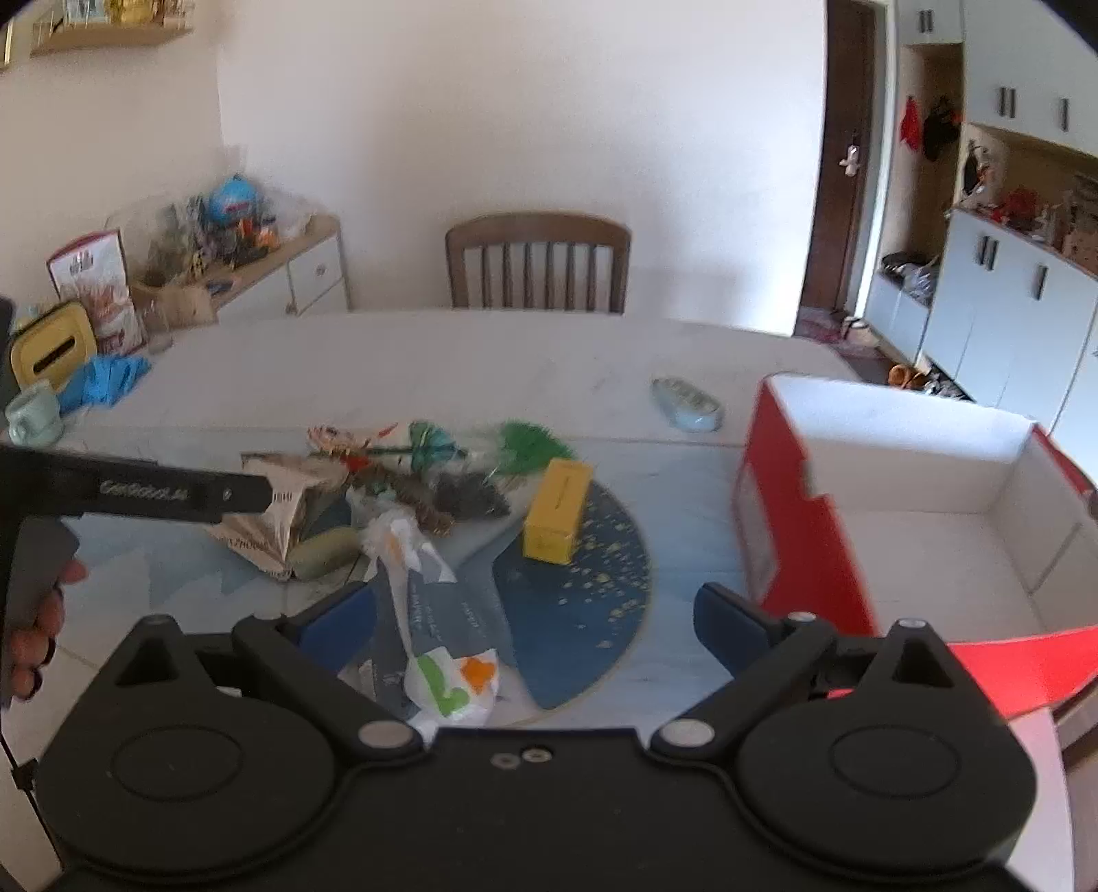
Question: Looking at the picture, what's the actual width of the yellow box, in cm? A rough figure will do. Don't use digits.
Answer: Three centimetres

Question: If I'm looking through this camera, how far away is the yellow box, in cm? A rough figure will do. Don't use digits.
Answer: Thirty-two centimetres

